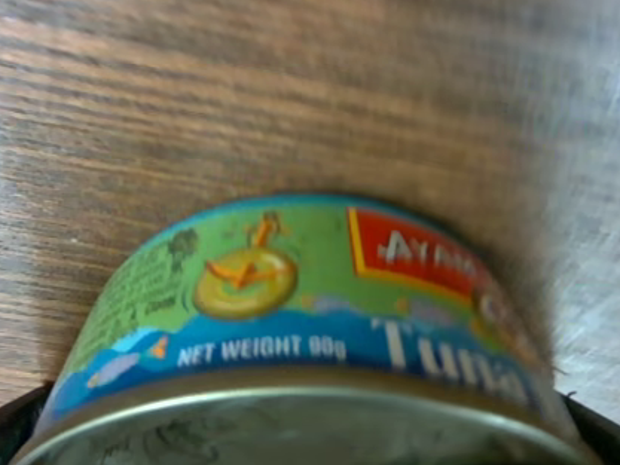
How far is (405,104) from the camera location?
0.061 meters

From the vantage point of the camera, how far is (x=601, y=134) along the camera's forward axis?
64mm

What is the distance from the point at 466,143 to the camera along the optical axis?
0.211ft

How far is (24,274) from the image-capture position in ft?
0.252

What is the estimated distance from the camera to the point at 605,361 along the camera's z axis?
9.0cm

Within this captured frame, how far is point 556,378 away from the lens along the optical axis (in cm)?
9.3

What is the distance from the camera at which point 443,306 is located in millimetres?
61

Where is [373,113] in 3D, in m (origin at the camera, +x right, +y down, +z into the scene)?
(0.008, -0.015, 0.062)

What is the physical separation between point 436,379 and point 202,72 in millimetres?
45

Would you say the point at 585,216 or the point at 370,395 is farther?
the point at 585,216

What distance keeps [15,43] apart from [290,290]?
4.4 cm

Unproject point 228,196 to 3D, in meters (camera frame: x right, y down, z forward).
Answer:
(-0.012, -0.005, 0.069)

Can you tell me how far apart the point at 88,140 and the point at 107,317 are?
2.4 centimetres

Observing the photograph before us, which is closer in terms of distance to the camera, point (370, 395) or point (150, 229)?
point (370, 395)

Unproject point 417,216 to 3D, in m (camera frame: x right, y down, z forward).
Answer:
(0.015, -0.002, 0.071)

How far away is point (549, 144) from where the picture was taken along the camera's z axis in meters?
0.066

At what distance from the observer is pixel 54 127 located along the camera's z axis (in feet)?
0.206

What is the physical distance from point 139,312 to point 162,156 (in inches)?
0.83

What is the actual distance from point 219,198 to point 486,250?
41 millimetres

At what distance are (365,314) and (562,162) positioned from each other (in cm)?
3.6
